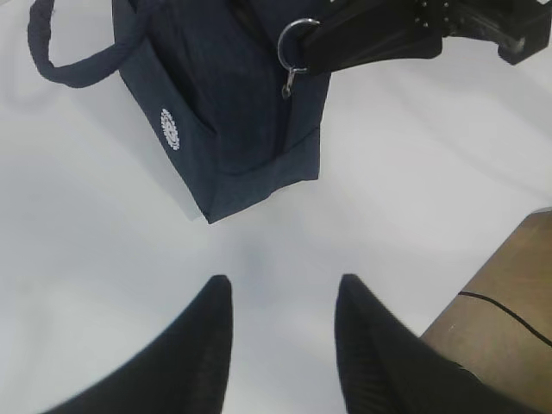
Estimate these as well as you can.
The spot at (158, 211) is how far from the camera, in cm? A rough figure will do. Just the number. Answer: 40
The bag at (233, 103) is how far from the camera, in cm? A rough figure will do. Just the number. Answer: 26
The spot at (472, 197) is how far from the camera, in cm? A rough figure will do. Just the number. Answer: 43
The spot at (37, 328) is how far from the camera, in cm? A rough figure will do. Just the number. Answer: 36
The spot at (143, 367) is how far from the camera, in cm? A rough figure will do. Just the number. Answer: 7
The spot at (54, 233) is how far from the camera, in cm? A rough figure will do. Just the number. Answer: 39
